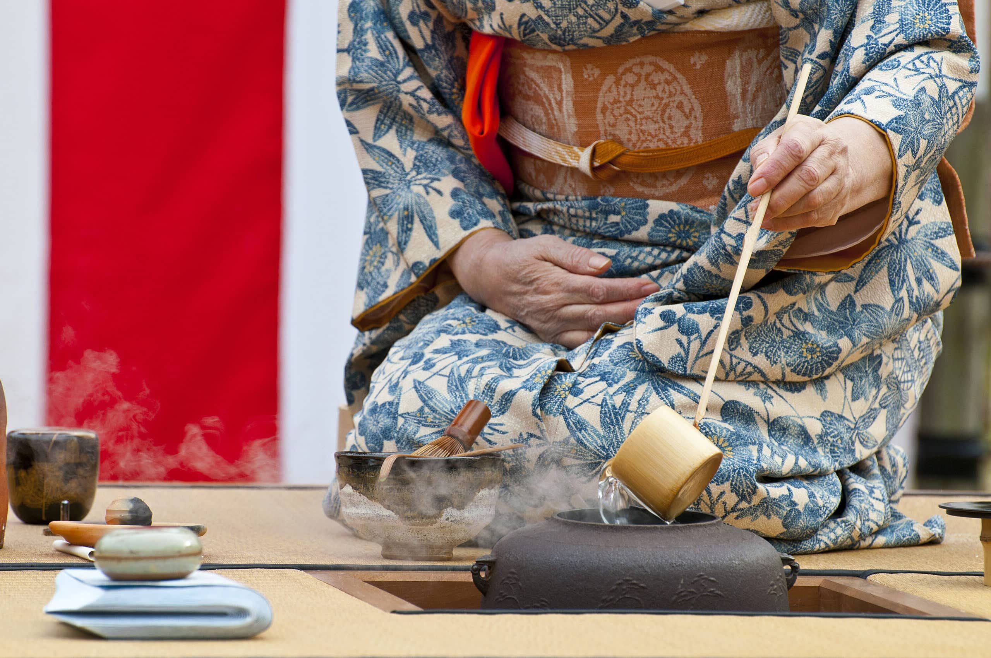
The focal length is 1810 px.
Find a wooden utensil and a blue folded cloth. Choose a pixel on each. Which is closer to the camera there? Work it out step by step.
Wooden utensil: pixel (671, 436), depth ≈ 139.2 cm
Blue folded cloth: pixel (160, 607), depth ≈ 119.2 cm
Compare the depths: 119.2 < 139.2
Closer to the camera: blue folded cloth
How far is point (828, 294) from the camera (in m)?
1.692
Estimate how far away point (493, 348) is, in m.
1.745
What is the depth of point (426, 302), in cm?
196.8
